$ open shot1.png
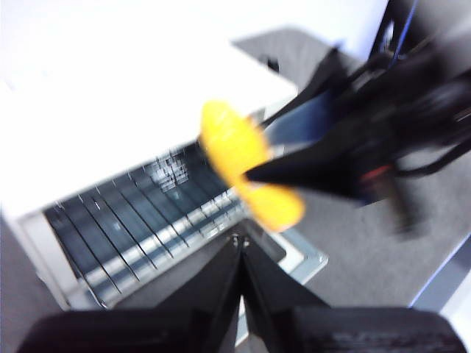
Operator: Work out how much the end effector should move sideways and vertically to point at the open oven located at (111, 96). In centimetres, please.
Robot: It needs 15.4 centimeters to the left and 2.1 centimeters up.
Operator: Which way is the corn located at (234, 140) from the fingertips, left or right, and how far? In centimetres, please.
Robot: 0.6 centimeters to the left, roughly.
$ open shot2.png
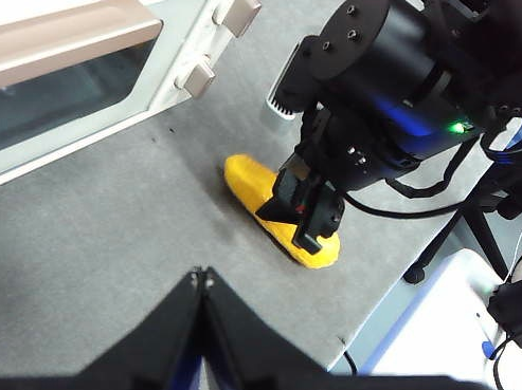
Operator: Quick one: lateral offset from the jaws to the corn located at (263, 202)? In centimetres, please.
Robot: That's 5.4 centimeters to the right.
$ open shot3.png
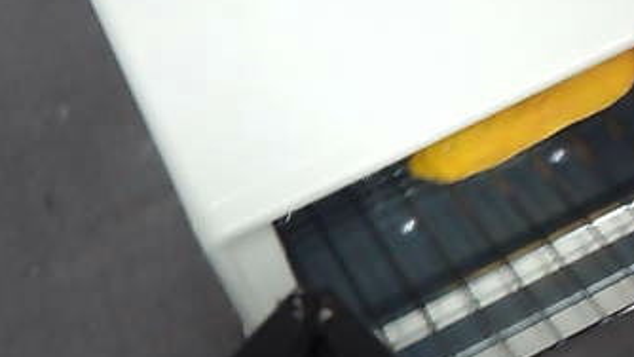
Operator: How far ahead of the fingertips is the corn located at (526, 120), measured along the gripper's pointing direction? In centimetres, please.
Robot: About 24.7 centimeters along the axis.
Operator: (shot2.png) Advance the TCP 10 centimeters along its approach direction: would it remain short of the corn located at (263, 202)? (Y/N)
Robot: Y
